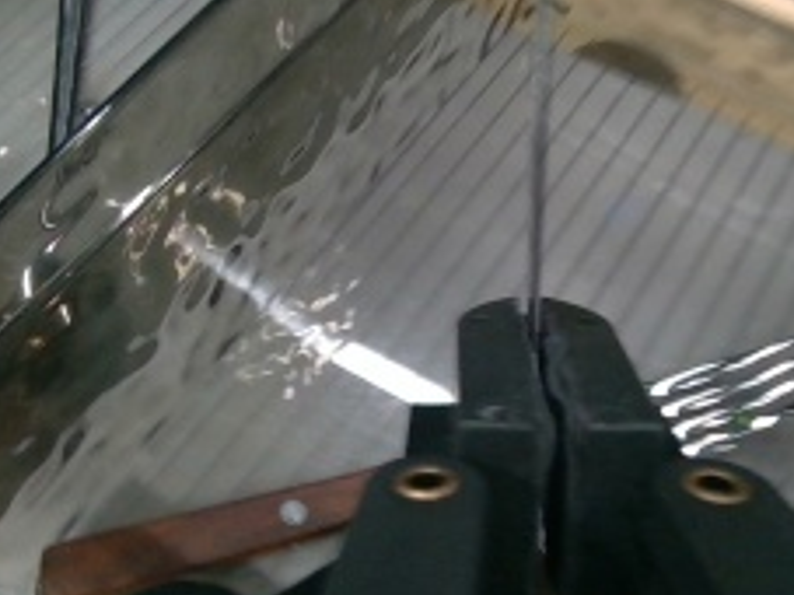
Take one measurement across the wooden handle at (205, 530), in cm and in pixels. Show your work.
Actual size ≈ 1.4 cm
Opposite edges: (200, 507), (214, 565)
Size in the image = sqrt((214 - 200)^2 + (565 - 507)^2) = 60 px
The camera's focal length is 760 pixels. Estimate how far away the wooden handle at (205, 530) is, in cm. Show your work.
Distance from the camera = focal length * actual size / size in the image = 760 * 1.4 / 60 = 17.7 cm
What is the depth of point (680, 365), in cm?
21.7
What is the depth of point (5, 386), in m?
0.179
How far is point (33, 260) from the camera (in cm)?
16.4
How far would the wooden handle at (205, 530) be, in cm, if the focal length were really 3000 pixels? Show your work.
Distance from the camera = focal length * actual size / size in the image = 3000 * 1.4 / 60 = 70.0 cm
